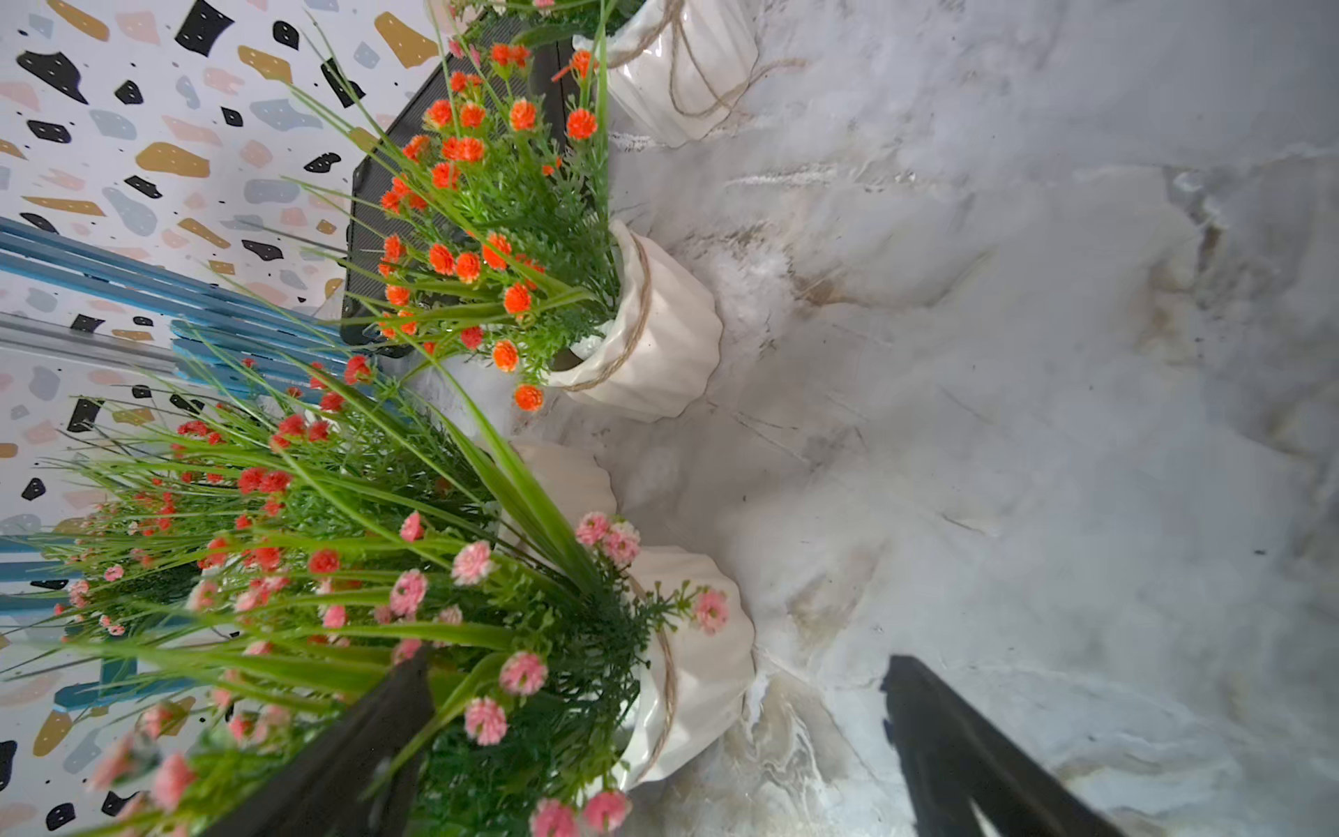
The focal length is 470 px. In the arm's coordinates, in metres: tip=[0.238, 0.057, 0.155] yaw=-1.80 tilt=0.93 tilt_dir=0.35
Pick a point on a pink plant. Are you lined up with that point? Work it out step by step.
Pink plant: at (523, 675)
Where the gripper would land if it went straight down: (856, 616)
Offset right in the picture ~ -0.030 m
Offset up in the picture ~ -0.001 m
Picture right, in the arm's axes = (cos(yaw), sin(yaw)) = (cos(-1.80), sin(-1.80)) = (-0.227, -0.974)
Picture up, in the arm's axes = (-sin(yaw), cos(yaw)) = (0.974, -0.227)
Move = offset right * picture right + offset up * picture up = -0.030 * (-0.227, -0.974) + (-0.001) * (0.974, -0.227) = (0.006, 0.029) m
Goal = tip + move = (0.238, 0.057) + (0.006, 0.029) = (0.244, 0.086) m
Distance to move = sqrt(0.006**2 + 0.029**2) = 0.030 m
Lined up (within 0.02 m)? 0.030 >= 0.02, so no
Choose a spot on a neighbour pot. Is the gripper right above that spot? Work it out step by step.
Neighbour pot: at (644, 373)
Where the gripper would land if it went straight down: (856, 616)
Offset right in the picture ~ -0.077 m
Offset up in the picture ~ 0.106 m
Picture right, in the arm's axes = (cos(yaw), sin(yaw)) = (cos(-1.80), sin(-1.80)) = (-0.227, -0.974)
Picture up, in the arm's axes = (-sin(yaw), cos(yaw)) = (0.974, -0.227)
Move = offset right * picture right + offset up * picture up = -0.077 * (-0.227, -0.974) + 0.106 * (0.974, -0.227) = (0.121, 0.051) m
Goal = tip + move = (0.238, 0.057) + (0.121, 0.051) = (0.359, 0.108) m
Distance to move = sqrt(0.121**2 + 0.051**2) = 0.131 m
Lined up (within 0.02 m)? 0.131 >= 0.02, so no
